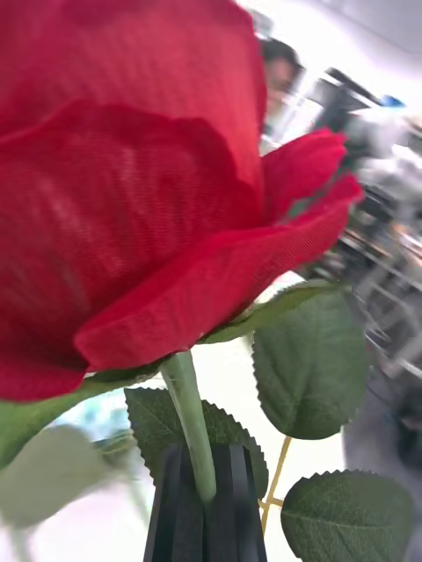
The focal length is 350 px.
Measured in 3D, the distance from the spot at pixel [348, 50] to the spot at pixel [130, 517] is 5.6 m.
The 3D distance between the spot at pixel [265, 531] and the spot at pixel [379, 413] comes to 2.1 m.
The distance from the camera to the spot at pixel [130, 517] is 0.4 m.
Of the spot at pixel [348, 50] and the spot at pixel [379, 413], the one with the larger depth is the spot at pixel [348, 50].
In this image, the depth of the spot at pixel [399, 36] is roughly 4.1 m.
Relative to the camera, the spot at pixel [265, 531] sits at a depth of 0.4 m.
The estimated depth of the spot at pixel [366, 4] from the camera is 4.2 m.
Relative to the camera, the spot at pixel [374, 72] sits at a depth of 4.4 m.
